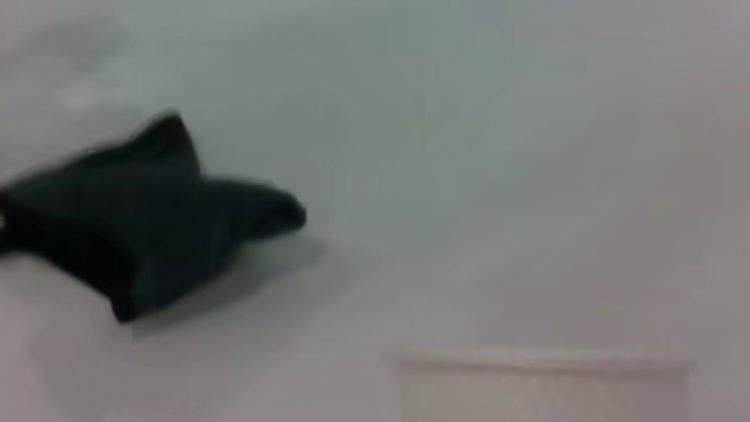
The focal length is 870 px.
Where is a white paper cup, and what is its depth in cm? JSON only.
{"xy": [497, 388], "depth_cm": 29.7}
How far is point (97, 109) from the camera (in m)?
0.444
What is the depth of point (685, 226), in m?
0.350
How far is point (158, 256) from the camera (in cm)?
33.3
